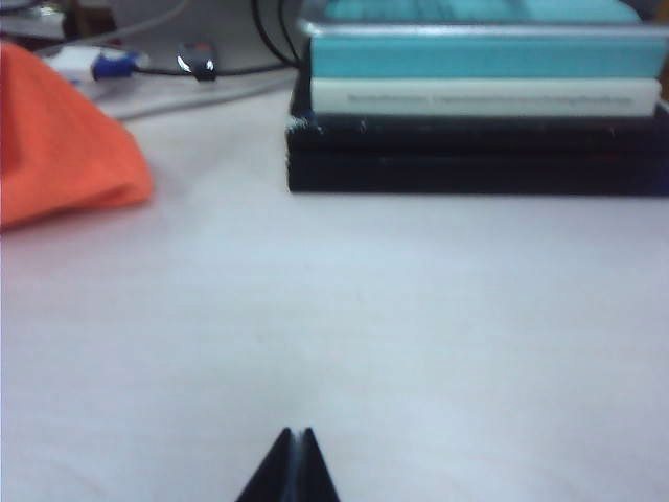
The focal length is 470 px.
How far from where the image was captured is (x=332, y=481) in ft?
0.616

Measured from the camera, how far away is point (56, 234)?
1.072 feet

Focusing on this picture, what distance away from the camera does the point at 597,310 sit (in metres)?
0.268

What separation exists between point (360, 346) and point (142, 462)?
11.2 cm

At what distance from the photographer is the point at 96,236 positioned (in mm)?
324

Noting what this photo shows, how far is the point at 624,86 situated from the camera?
1.115 ft

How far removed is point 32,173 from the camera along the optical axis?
0.304m

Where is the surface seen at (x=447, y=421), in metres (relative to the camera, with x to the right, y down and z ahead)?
(0.049, 0.078, 0.216)

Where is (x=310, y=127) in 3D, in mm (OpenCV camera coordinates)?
(-22, -89, 347)

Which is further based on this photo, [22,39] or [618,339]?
[22,39]

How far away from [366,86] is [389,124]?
0.034 m

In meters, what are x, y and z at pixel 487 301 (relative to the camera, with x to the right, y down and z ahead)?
(0.085, 0.030, 0.274)

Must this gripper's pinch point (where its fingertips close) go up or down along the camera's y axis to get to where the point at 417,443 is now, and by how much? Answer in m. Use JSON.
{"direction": "down", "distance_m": 0.048}

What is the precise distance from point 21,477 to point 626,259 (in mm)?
342

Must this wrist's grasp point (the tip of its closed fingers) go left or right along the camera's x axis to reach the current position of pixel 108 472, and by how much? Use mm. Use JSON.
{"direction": "left", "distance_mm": 88}

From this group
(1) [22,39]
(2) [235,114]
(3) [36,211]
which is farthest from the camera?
(1) [22,39]

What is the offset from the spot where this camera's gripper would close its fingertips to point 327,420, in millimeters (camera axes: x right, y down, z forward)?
(3, 41, 121)

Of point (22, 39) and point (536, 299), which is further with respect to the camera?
point (22, 39)

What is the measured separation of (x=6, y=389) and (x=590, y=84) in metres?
0.403

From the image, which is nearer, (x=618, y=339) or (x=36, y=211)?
(x=618, y=339)

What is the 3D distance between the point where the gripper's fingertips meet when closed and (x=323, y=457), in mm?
117

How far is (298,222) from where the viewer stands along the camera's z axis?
33.6 centimetres

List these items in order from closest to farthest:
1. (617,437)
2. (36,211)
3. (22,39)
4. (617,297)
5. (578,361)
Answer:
(617,437)
(578,361)
(617,297)
(36,211)
(22,39)

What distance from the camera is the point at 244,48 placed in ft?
1.846

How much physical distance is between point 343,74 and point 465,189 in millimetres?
125

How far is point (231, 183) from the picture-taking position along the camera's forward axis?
0.376 m

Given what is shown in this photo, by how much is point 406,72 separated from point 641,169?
0.600 ft
